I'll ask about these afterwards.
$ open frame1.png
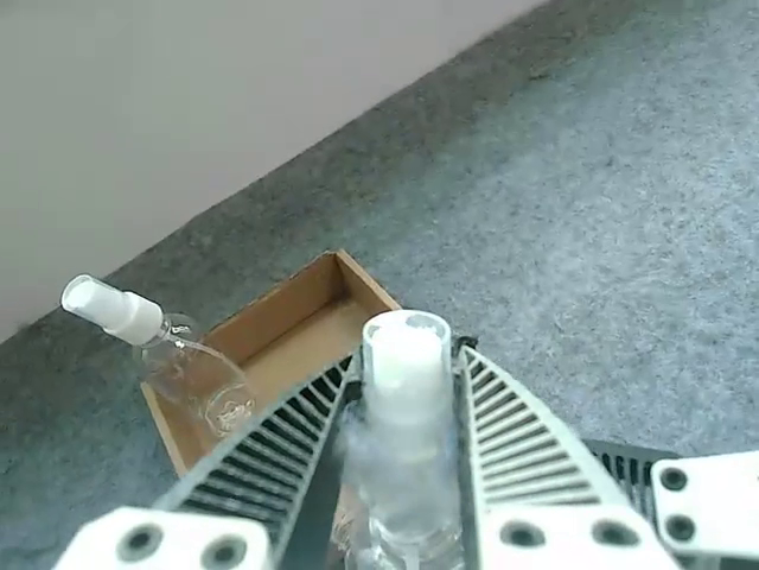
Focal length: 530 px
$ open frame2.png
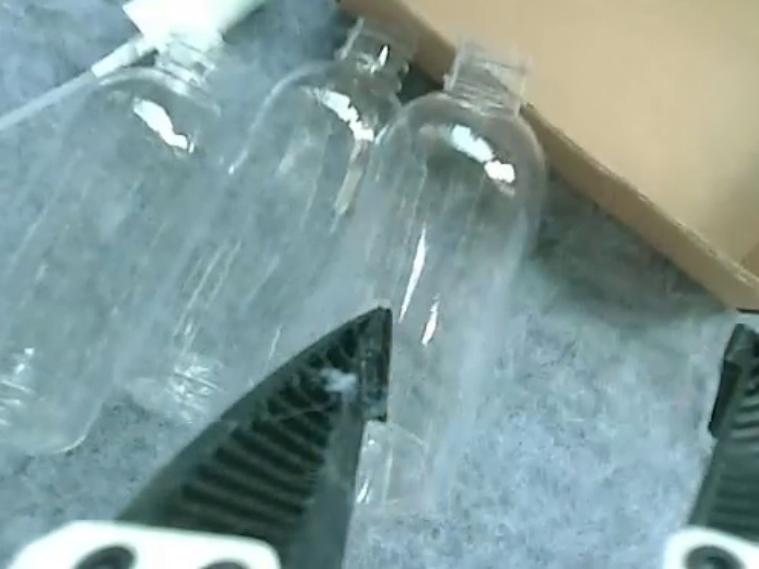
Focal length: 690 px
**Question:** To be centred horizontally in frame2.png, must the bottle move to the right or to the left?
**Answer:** right

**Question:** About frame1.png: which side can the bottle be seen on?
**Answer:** left

